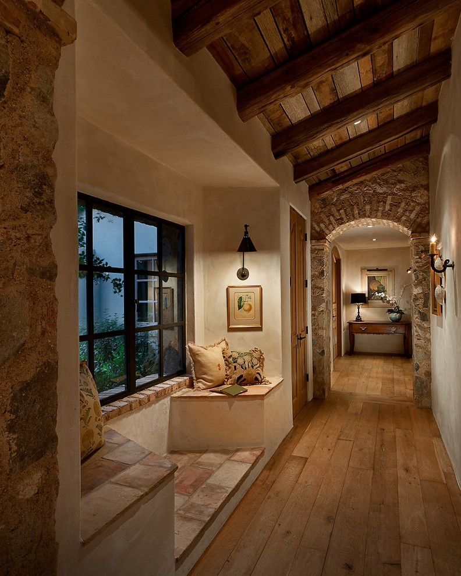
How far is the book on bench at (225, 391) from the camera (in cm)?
324.2
